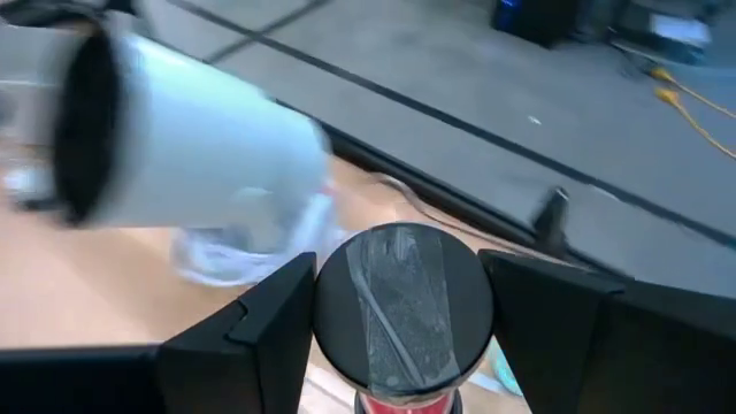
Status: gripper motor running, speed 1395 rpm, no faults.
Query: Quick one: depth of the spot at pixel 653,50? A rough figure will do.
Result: 2.5m from the camera.
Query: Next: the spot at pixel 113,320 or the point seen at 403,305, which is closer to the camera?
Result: That's the point seen at 403,305.
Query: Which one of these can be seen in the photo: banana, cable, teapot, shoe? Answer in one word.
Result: Cable
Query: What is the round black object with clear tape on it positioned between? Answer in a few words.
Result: The black gripper's fingers
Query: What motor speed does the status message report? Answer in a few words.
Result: 1395 rpm
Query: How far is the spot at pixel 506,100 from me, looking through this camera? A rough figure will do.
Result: Looks like 2.0m.
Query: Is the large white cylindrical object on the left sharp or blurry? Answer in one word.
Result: Blurry
